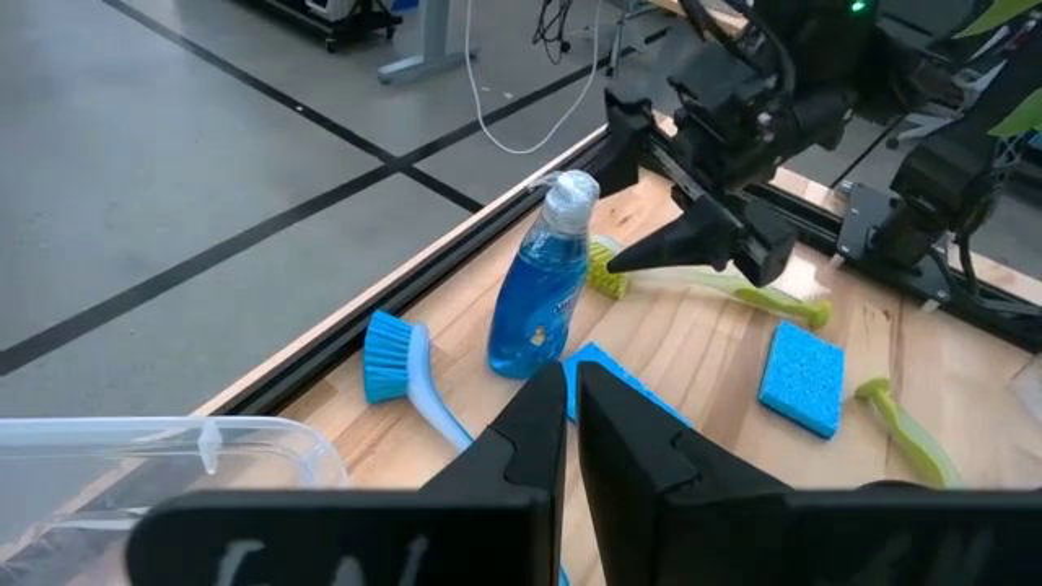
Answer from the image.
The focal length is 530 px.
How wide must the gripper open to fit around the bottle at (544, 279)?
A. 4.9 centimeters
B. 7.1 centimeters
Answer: A.
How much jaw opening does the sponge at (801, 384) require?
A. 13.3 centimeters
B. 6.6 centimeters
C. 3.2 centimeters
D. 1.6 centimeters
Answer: B.
